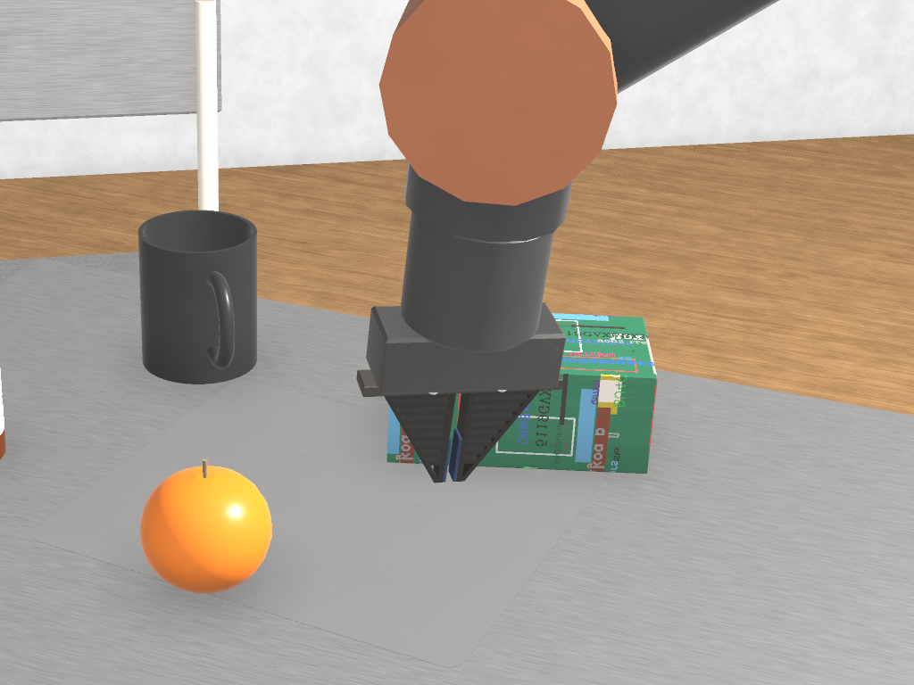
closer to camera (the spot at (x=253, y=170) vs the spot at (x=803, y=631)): The spot at (x=803, y=631)
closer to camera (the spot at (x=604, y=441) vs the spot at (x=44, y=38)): The spot at (x=604, y=441)
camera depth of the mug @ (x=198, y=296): 1.11 metres
